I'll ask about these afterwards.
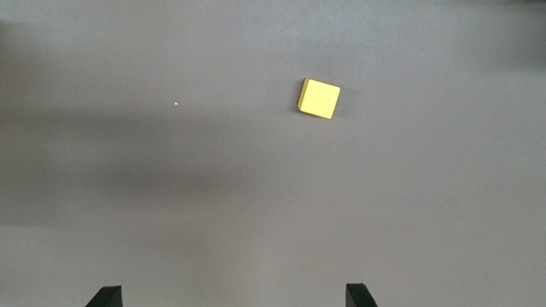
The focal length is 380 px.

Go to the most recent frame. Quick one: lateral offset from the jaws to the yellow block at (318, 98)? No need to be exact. right: 10cm
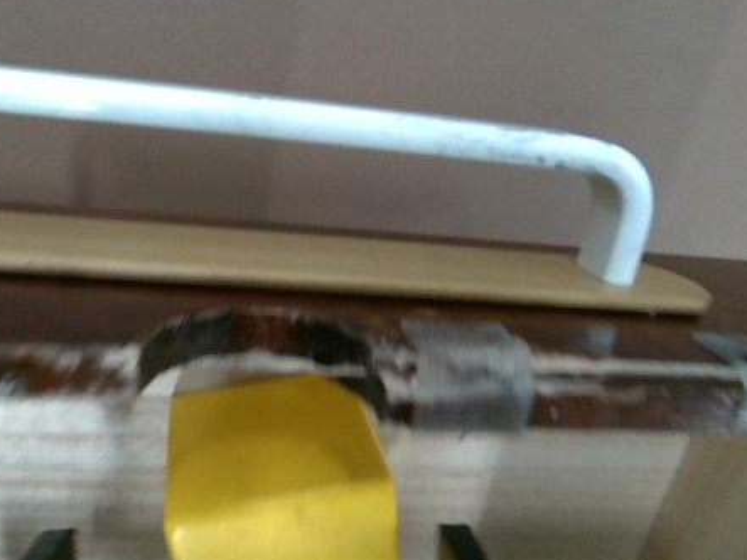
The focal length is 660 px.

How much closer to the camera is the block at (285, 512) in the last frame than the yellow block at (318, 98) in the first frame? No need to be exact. 44cm
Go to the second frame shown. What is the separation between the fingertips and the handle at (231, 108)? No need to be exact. approximately 11cm
